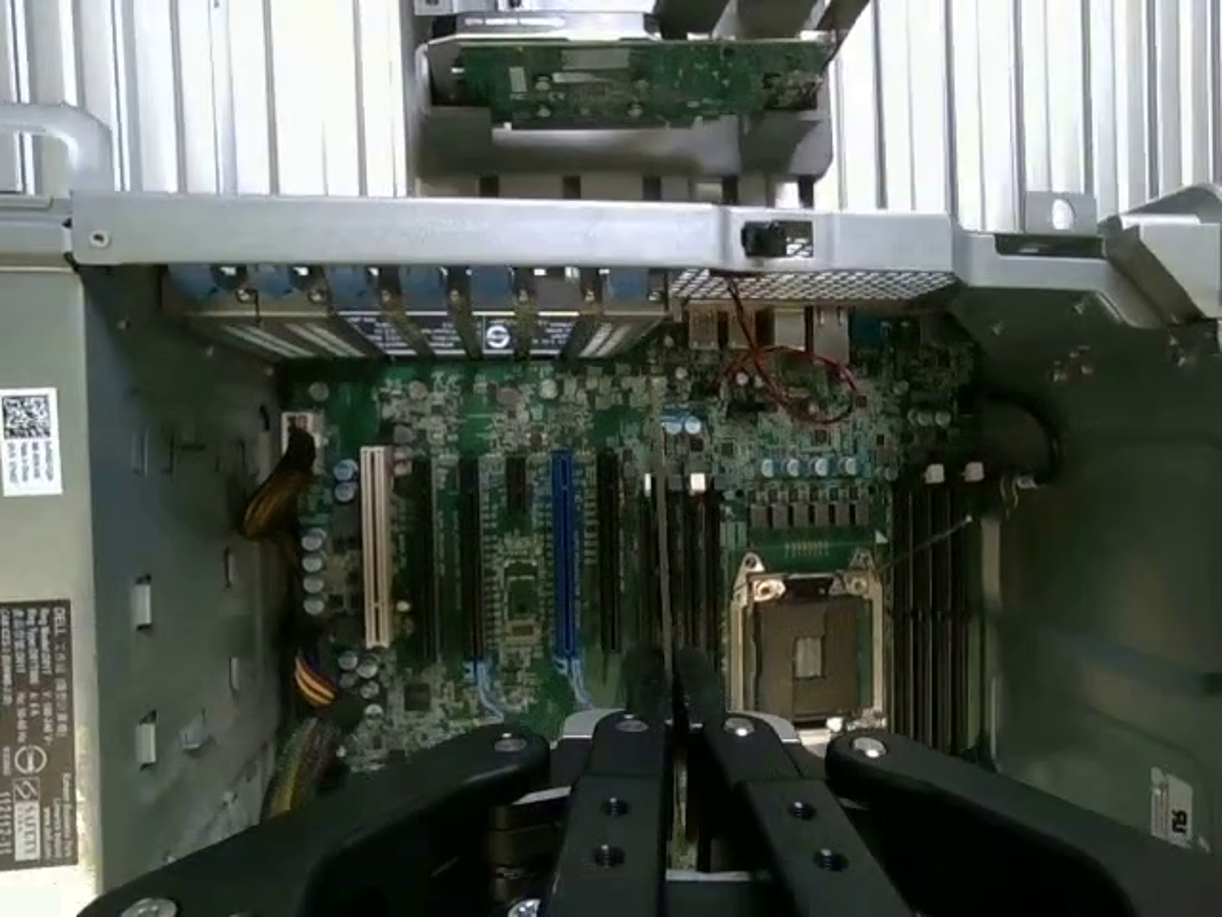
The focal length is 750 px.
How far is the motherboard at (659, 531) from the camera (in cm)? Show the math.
True size: about 27.5 cm
Endpoints: (299, 569), (890, 508)
Size in pixels = sqrt((890 - 299)^2 + (569 - 508)^2) = 594 px
Distance from the camera = focal length * true size / size in pixels = 750 * 27.5 / 594 = 34.7 cm
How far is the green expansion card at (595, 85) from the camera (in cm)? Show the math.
True size: about 15.2 cm
Endpoints: (463, 85), (820, 85)
Size in pixels = 820 - 463 = 357 px
Distance from the camera = focal length * true size / size in pixels = 750 * 15.2 / 357 = 31.9 cm
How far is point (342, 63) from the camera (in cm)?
34.8
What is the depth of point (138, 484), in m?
0.206
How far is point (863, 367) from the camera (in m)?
0.364
